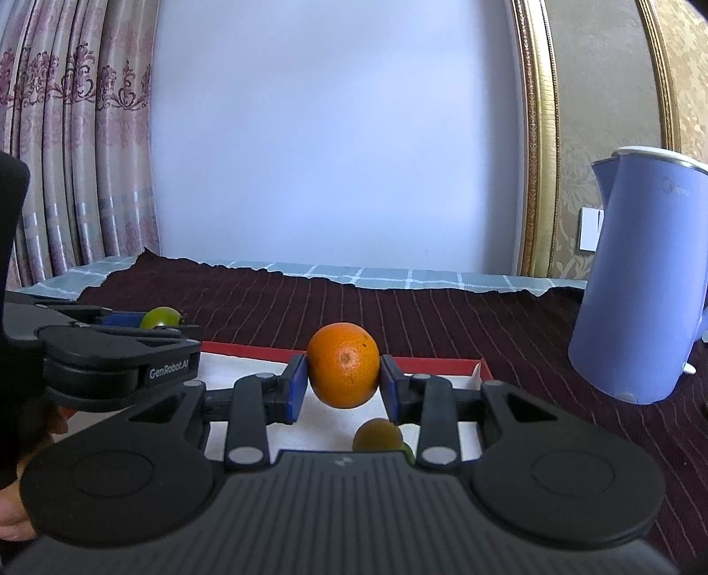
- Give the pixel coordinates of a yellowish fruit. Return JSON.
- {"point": [377, 436]}
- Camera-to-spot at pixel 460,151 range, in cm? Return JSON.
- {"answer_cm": 70.5}
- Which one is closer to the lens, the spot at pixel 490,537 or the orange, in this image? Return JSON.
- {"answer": "spot at pixel 490,537"}
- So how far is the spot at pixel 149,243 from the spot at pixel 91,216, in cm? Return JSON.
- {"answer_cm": 31.0}
